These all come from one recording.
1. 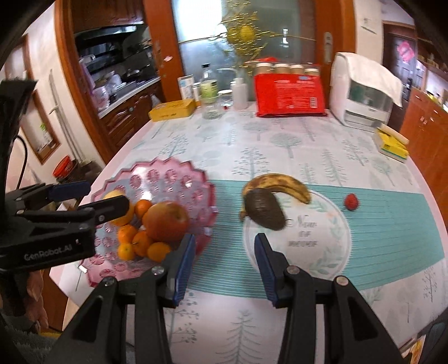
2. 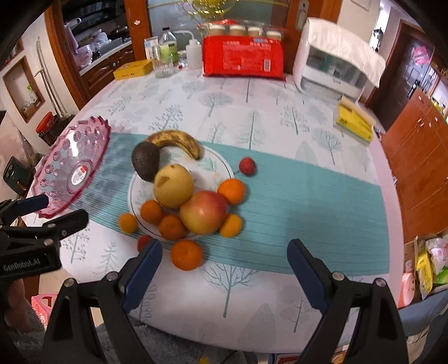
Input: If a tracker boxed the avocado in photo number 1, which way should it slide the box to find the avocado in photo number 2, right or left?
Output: left
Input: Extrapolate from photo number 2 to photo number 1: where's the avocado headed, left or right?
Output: right
